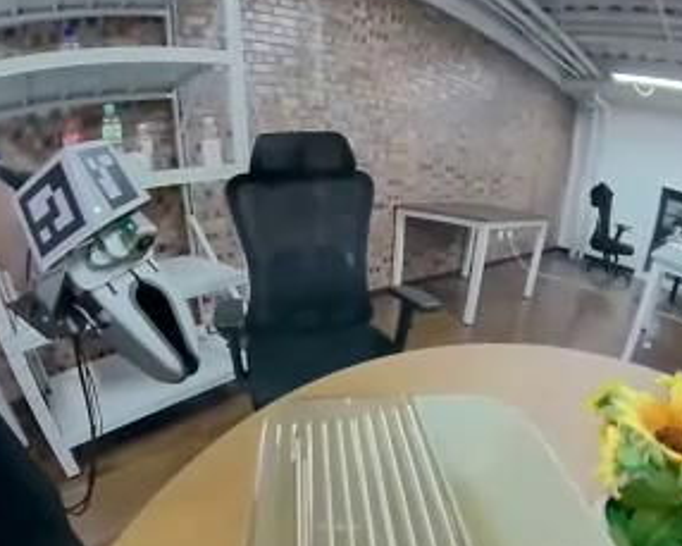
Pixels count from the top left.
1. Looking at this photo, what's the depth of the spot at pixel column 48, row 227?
225 mm
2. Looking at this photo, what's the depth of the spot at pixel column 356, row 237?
1162 mm
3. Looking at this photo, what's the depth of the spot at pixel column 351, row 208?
1159 mm
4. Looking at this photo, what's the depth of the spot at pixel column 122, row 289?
262 mm
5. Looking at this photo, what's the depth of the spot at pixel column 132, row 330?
249 mm
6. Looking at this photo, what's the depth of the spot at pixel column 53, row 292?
235 mm
